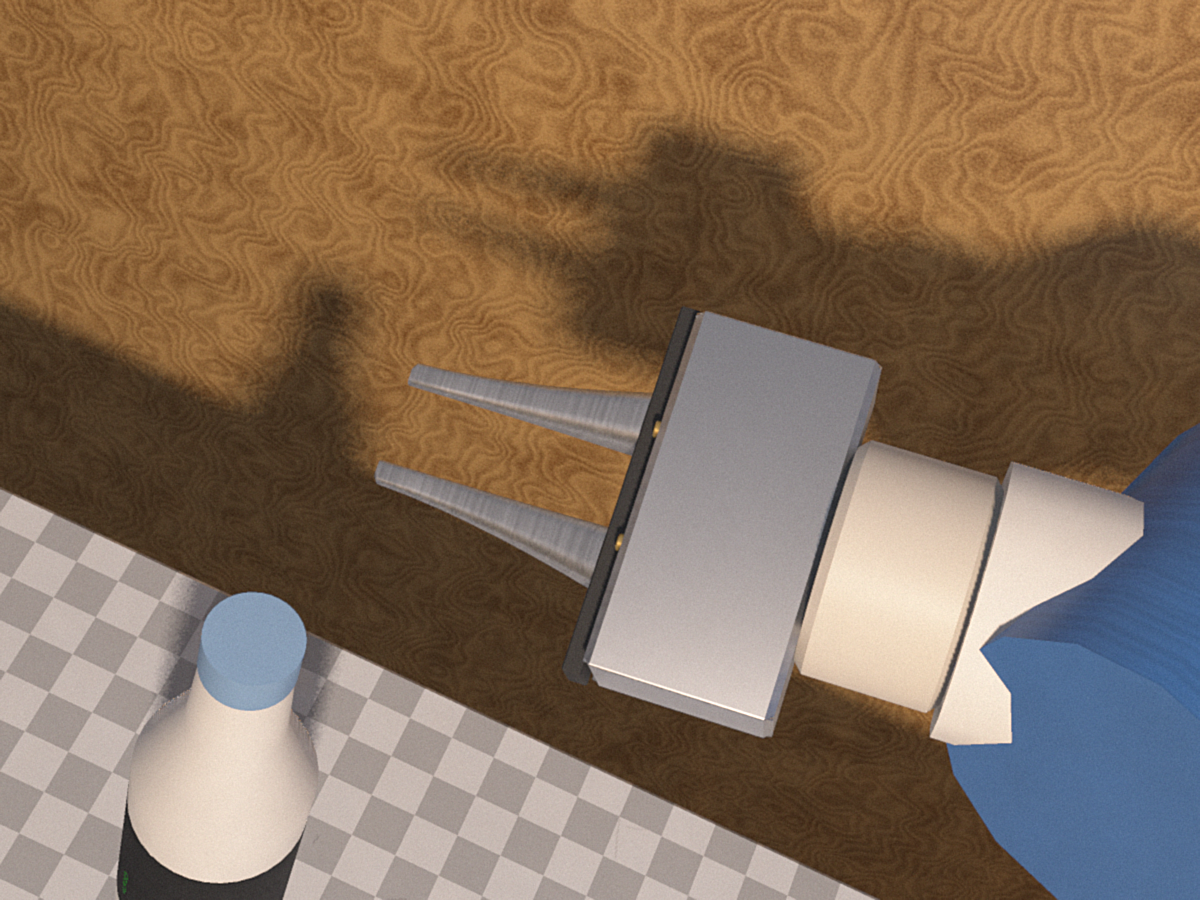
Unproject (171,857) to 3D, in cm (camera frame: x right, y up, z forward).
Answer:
(-13.7, -13.0, 69.3)

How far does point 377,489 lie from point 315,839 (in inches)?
14.42

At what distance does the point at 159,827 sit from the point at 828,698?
560 millimetres

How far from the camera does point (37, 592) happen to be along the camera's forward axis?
867mm

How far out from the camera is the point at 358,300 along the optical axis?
1.06m

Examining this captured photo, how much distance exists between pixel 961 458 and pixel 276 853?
1.343 feet

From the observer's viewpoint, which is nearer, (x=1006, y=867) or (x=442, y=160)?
(x=442, y=160)

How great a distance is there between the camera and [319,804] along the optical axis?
2.781ft

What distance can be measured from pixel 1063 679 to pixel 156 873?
318 millimetres

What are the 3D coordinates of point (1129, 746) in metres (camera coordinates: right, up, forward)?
(0.134, -0.075, 0.549)

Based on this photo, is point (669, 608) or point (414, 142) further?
point (414, 142)

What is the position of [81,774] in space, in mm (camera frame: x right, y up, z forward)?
(-199, -125, 832)

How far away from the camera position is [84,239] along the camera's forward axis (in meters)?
1.10

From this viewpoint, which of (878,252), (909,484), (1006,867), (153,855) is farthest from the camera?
(1006,867)

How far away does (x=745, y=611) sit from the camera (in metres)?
0.59

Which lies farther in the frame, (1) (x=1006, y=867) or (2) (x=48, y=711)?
(1) (x=1006, y=867)

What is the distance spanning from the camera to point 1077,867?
593mm

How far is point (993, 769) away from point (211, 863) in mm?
254

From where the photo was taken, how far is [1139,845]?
56.8cm

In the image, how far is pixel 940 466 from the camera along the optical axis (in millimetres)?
598

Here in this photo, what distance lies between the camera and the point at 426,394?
1097mm

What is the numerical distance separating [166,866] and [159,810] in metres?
0.03

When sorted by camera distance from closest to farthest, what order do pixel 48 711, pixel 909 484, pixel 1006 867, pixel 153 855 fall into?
pixel 909 484 → pixel 153 855 → pixel 48 711 → pixel 1006 867
